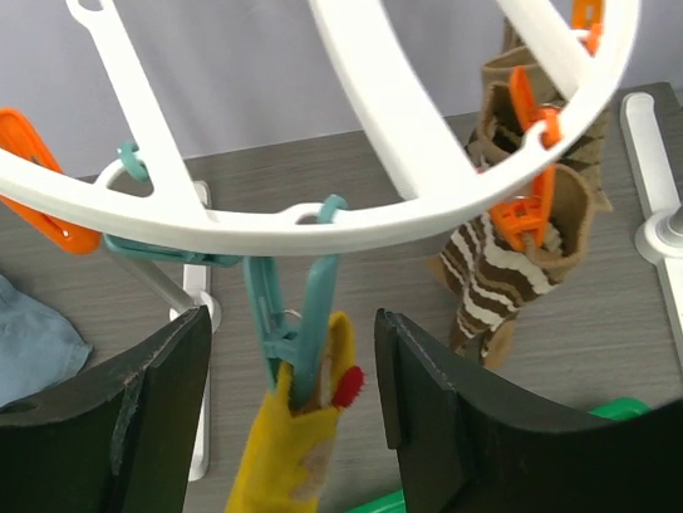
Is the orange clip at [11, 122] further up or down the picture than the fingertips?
Up
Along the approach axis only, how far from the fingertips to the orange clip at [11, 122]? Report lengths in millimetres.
69 millimetres
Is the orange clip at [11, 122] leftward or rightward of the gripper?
Left
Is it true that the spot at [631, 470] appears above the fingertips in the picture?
No
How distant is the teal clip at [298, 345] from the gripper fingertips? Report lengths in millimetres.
6 millimetres
